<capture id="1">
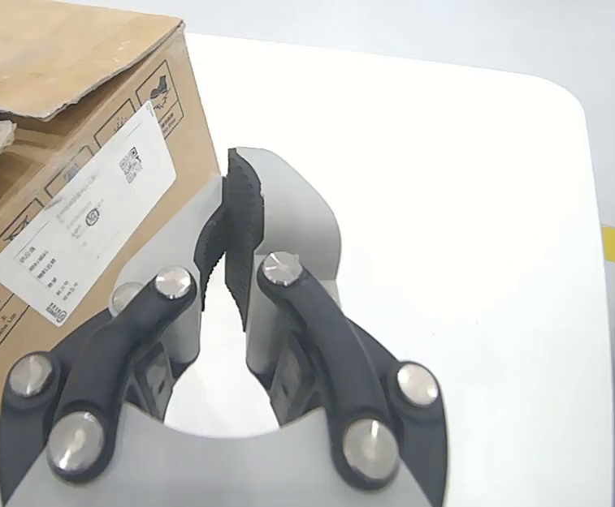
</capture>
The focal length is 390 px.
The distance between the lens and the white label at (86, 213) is 8 inches.
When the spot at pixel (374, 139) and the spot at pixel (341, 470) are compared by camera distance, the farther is the spot at pixel (374, 139).
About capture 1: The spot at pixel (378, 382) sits 3 inches from the camera.
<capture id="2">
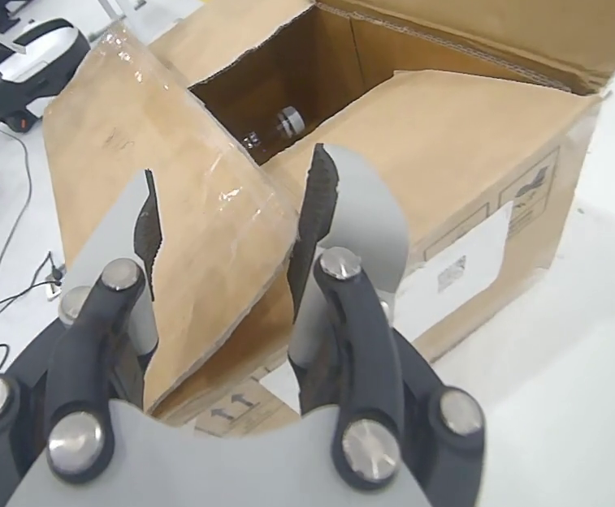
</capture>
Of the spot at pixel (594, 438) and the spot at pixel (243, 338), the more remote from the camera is the spot at pixel (594, 438).
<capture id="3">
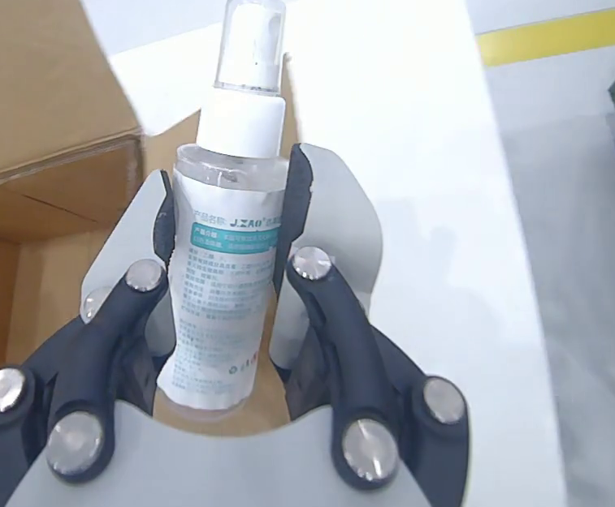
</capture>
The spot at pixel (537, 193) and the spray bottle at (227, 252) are 38 inches apart.
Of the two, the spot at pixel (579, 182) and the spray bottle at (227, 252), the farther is the spot at pixel (579, 182).
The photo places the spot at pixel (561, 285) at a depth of 35 inches.
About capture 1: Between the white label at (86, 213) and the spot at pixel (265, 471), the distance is 7 inches.
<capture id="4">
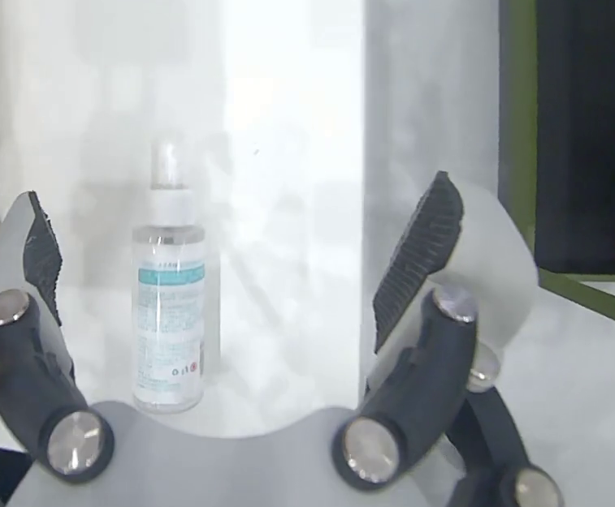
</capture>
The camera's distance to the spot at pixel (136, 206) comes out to 9 inches.
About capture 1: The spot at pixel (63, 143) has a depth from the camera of 6 inches.
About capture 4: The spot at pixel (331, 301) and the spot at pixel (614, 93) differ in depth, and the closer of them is the spot at pixel (331, 301).
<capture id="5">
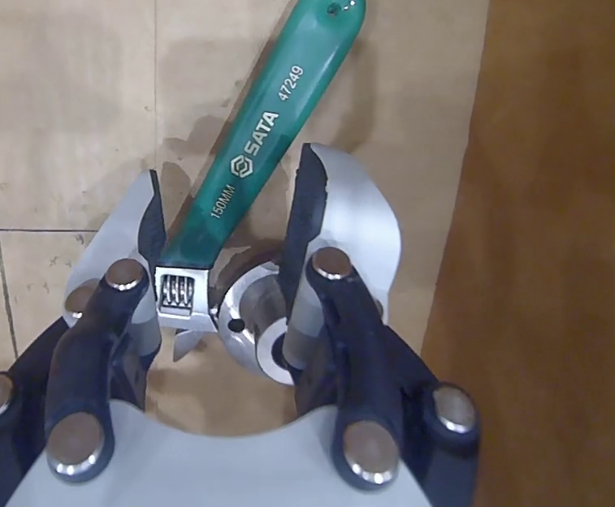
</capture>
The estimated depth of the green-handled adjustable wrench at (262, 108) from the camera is 5 inches.
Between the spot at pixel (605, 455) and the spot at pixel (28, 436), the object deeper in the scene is the spot at pixel (605, 455).
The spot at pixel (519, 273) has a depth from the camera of 5 inches.
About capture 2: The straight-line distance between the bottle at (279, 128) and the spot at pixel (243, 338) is 11 inches.
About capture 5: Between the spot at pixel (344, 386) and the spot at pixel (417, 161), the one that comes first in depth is the spot at pixel (344, 386).
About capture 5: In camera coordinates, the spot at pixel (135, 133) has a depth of 5 inches.
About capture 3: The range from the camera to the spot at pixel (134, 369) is 3 inches.
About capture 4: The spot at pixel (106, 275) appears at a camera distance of 9 inches.
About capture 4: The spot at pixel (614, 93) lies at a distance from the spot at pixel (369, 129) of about 17 inches.
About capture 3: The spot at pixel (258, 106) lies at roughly 4 inches from the camera.
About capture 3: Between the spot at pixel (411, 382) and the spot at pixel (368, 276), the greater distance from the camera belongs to the spot at pixel (368, 276).
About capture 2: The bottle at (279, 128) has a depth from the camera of 15 inches.
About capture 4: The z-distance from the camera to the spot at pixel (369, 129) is 32 inches.
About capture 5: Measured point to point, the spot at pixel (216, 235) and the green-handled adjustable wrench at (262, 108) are 2 inches apart.
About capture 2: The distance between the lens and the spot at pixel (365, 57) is 11 inches.
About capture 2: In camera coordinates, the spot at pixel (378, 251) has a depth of 4 inches.
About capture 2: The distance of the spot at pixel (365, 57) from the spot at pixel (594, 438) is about 11 inches.
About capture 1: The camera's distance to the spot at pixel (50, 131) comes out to 7 inches.
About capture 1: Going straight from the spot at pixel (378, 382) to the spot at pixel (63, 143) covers 7 inches.
